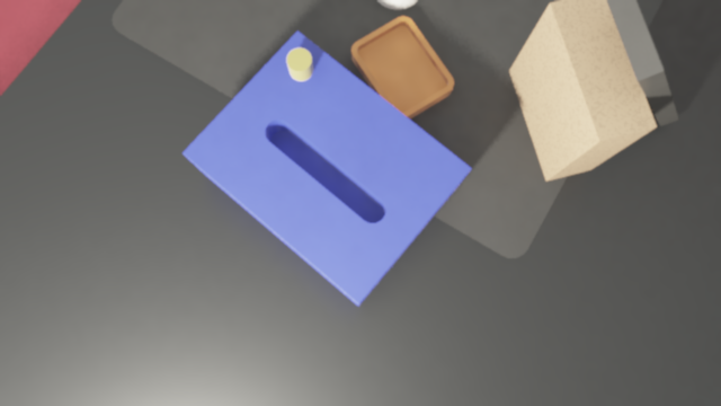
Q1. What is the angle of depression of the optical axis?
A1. 78 deg

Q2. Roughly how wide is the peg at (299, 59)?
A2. 20 millimetres

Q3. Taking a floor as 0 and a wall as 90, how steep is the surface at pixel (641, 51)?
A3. 33 deg

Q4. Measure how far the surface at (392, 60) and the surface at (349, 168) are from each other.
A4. 140 millimetres

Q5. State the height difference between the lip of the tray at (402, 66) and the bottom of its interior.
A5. 8 millimetres

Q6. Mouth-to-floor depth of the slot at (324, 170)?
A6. 27 millimetres

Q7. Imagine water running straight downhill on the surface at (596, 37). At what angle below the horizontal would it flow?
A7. 0 deg

